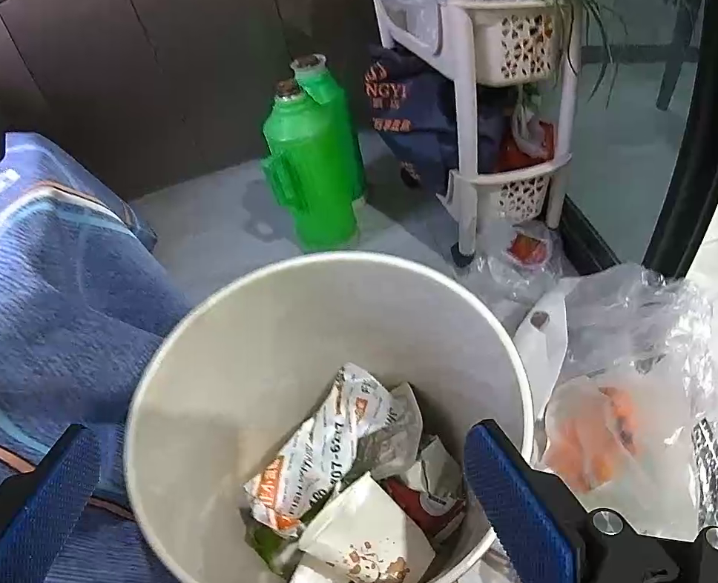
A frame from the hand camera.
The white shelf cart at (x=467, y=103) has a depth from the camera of 0.615 m.
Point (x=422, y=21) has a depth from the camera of 0.643 m.
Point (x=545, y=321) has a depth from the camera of 0.562 m.
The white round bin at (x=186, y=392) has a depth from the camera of 0.251 m.
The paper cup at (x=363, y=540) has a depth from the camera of 0.273 m.
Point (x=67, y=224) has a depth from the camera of 0.215 m.
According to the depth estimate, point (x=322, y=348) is 0.321 m from the camera.
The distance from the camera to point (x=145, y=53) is 0.872 m.
